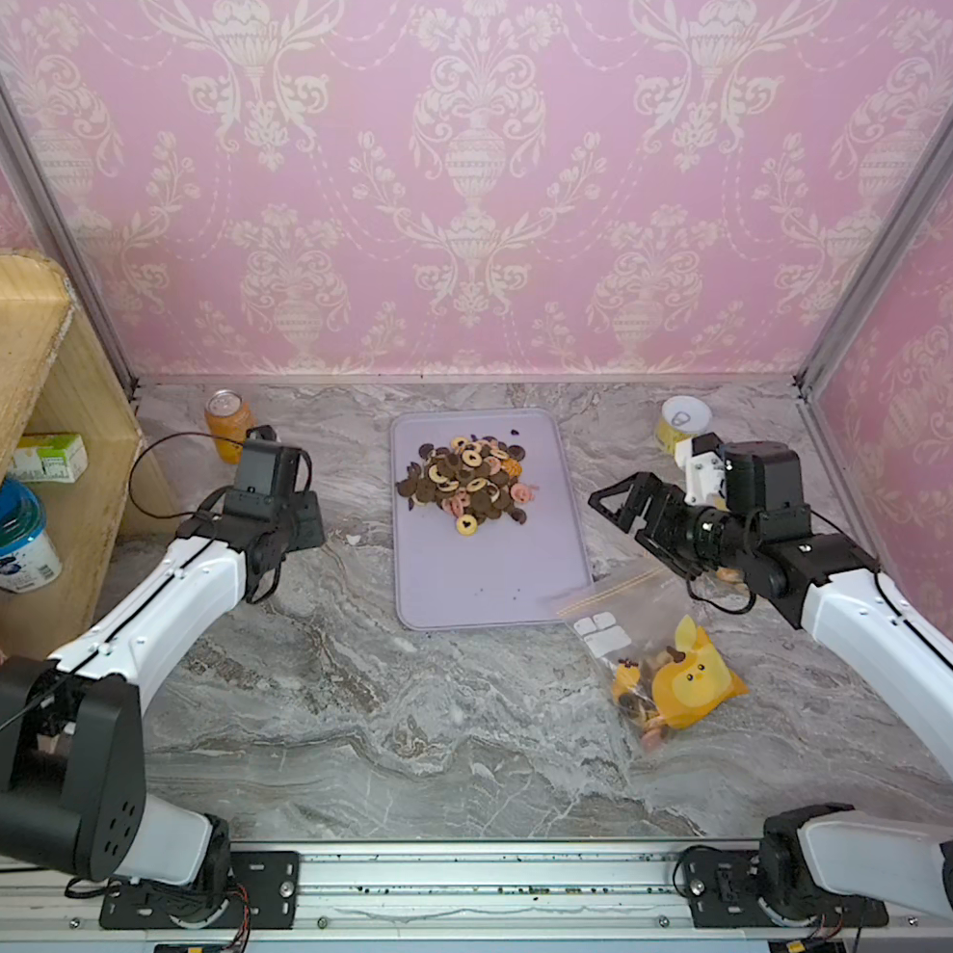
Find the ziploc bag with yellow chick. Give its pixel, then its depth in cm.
(663, 691), 83.9 cm
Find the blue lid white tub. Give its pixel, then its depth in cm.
(13, 554), 68.6 cm
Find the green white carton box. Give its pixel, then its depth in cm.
(56, 459), 79.5 cm
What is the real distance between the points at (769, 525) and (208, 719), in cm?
67.4
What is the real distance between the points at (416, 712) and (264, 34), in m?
0.829
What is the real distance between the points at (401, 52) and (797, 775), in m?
0.965
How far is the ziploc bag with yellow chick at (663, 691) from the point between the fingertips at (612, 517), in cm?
21.2
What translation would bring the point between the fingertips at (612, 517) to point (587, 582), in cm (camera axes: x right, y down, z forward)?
-0.1, 10.0, 13.1
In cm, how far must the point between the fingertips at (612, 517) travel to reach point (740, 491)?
19.4
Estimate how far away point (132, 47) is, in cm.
84.8
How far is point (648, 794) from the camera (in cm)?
81.4
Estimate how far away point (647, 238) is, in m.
1.050
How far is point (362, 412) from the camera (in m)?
1.189
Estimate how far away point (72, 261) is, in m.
1.056
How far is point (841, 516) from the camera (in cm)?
106.5
